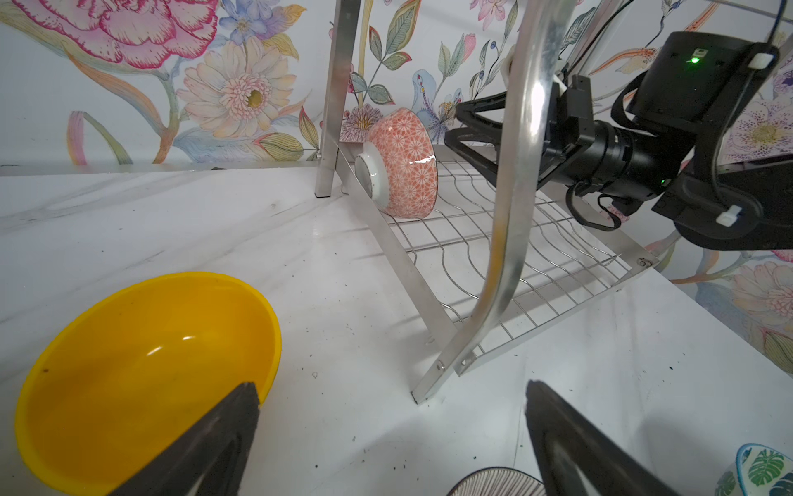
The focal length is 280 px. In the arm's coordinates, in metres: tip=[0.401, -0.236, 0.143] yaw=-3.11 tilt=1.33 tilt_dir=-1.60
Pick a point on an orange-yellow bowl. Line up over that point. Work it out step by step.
Orange-yellow bowl: pixel (141, 377)
Going straight down, the gripper lands at: (334, 490)
Gap right in the picture ≈ -0.132 m
Gap up in the picture ≈ 0.044 m
Picture right, in the arm's axes = (cos(yaw), sin(yaw)) = (cos(-3.11), sin(-3.11)) = (-1.000, -0.032)
Picture up, in the arm's axes = (-sin(yaw), cos(yaw)) = (0.032, -1.000)
Move = gap right * picture right + gap up * picture up = -0.132 * (-1.000, -0.032) + 0.044 * (0.032, -1.000) = (0.133, -0.040) m
New position = tip + move = (0.401, -0.236) + (0.133, -0.040) = (0.534, -0.276) m
Length of the move = sqrt(0.133^2 + (-0.040)^2) = 0.139 m
Lined up before the move (within 0.02 m)? 0.139 >= 0.02, so no
